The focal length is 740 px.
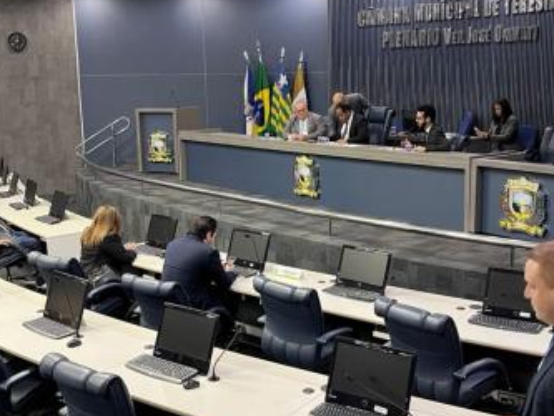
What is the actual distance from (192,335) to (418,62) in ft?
28.1

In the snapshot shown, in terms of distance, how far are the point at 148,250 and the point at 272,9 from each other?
7613 millimetres

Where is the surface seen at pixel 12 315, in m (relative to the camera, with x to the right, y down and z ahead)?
(-1.88, 0.77, 5.32)

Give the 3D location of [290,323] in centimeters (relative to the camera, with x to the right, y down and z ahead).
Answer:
(9, 79, 504)

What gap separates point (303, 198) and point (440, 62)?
11.7ft

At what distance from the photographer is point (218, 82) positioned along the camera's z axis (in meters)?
14.4

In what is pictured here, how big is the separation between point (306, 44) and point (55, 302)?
9203 millimetres

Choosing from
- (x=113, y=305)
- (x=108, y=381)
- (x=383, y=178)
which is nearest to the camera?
(x=108, y=381)

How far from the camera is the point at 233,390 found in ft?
12.6

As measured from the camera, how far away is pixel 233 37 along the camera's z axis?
14089 millimetres

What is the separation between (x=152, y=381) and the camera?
13.2ft

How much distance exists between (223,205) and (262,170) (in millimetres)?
1040

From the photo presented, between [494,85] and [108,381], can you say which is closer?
[108,381]

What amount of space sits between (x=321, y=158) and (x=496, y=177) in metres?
2.55

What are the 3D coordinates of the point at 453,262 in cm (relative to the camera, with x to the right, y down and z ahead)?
(156, 48, 645)

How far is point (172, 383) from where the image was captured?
156 inches

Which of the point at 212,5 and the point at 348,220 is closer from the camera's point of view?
the point at 348,220

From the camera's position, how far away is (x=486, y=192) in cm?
740

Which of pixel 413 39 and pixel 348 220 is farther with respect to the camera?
pixel 413 39

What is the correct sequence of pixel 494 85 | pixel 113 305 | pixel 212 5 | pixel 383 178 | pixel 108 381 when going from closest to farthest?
1. pixel 108 381
2. pixel 113 305
3. pixel 383 178
4. pixel 494 85
5. pixel 212 5

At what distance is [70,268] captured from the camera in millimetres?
5825

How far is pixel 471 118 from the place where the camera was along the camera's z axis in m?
10.6

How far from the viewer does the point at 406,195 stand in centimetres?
823
